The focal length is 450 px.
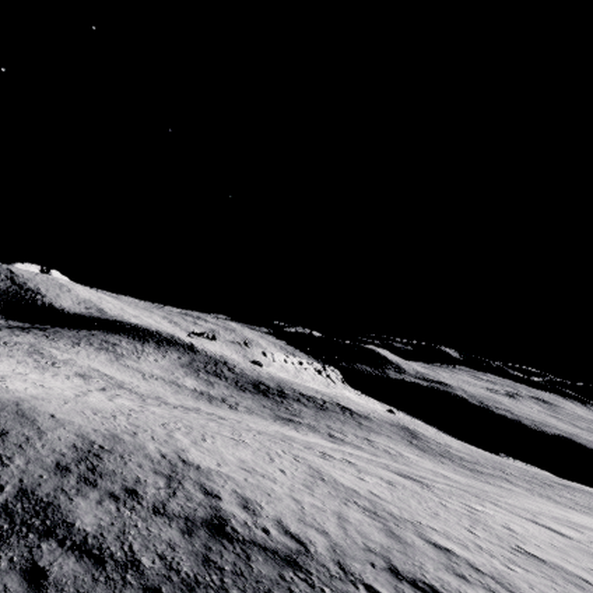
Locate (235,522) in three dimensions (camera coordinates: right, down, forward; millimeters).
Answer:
(-1517, 5491, 10785)

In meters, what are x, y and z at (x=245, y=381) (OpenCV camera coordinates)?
(-8.52, 13.94, 71.51)

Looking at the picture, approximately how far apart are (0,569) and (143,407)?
1656 cm

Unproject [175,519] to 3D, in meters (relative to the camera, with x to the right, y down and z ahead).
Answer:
(-2.79, 5.11, 10.04)

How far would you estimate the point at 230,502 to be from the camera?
38.5 feet

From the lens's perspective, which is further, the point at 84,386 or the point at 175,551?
the point at 84,386

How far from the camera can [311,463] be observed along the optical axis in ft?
61.5

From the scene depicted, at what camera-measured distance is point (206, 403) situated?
1938 inches

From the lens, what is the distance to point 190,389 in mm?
56002

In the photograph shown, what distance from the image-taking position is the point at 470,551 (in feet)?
44.4

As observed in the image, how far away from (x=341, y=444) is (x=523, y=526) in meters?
26.0

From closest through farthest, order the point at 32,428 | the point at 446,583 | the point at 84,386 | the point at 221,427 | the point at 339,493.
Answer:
the point at 446,583, the point at 32,428, the point at 339,493, the point at 221,427, the point at 84,386

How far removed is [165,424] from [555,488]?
51851 mm

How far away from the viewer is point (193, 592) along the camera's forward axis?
7.97 meters

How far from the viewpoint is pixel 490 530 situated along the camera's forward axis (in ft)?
54.1

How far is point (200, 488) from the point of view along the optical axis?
12001 millimetres

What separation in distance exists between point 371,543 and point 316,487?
3613 mm

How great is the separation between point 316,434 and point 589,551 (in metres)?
30.7

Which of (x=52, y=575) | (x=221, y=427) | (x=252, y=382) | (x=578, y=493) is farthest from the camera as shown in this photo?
(x=252, y=382)

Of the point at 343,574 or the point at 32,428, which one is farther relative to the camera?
the point at 32,428

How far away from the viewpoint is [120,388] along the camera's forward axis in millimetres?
38255

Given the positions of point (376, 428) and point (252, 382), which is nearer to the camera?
point (376, 428)

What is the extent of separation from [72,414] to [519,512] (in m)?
20.1
